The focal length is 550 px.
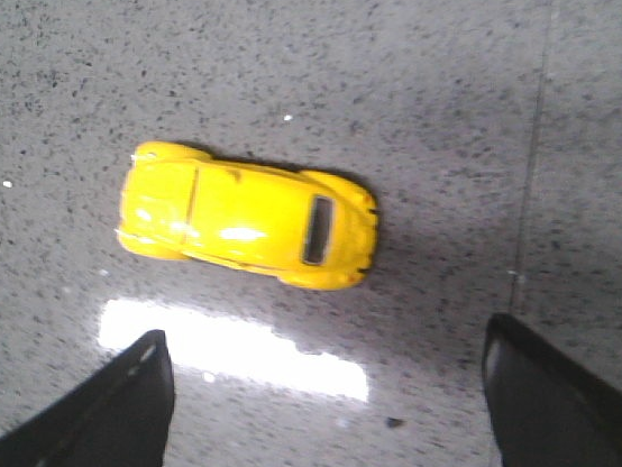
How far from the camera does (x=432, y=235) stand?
233 mm

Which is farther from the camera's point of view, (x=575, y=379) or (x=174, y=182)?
(x=174, y=182)

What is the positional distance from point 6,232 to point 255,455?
5.85 inches

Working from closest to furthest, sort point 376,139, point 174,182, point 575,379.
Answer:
point 575,379
point 174,182
point 376,139

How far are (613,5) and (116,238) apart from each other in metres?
0.237

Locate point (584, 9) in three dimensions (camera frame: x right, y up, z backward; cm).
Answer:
(11.6, 9.5, -23.0)

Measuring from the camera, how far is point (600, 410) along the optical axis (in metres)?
0.078

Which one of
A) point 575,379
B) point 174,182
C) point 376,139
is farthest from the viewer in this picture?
point 376,139

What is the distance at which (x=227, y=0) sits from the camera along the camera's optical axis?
0.248m

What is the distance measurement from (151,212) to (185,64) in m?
0.076

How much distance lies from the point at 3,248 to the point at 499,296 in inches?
8.60

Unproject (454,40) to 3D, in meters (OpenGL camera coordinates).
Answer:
(0.062, 0.083, -0.236)

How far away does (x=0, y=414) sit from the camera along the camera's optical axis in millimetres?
252

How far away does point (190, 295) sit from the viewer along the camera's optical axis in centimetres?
24.5

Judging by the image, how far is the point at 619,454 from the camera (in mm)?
67

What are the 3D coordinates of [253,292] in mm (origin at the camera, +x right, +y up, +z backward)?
(-25, -26, -242)

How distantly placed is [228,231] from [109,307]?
79mm

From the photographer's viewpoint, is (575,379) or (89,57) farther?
(89,57)

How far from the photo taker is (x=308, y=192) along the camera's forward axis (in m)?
0.207

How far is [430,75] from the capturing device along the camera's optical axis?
0.774 ft

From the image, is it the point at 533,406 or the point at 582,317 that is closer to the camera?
the point at 533,406

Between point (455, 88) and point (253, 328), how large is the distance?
5.31 inches

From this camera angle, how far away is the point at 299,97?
0.243 m
